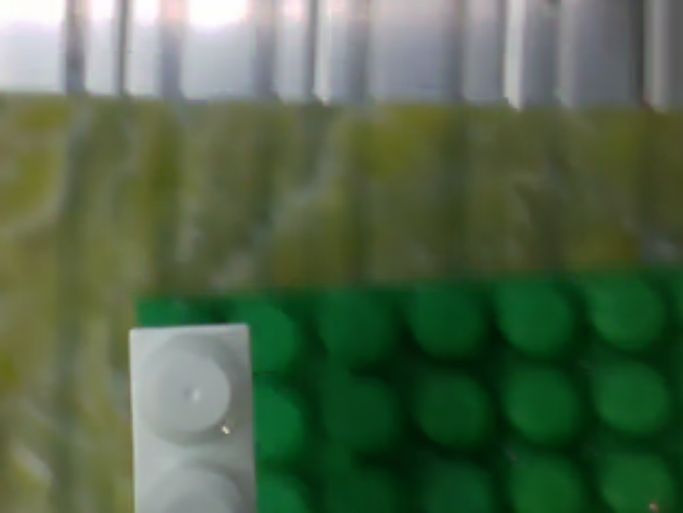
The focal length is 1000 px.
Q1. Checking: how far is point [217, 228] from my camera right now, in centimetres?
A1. approx. 40 centimetres

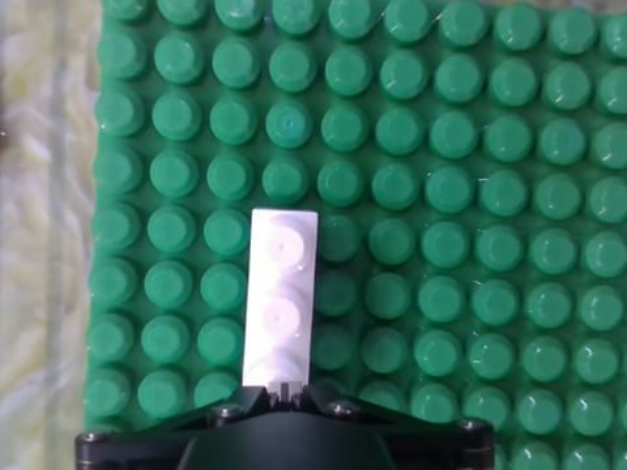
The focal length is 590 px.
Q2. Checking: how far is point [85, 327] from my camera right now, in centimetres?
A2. approx. 39 centimetres

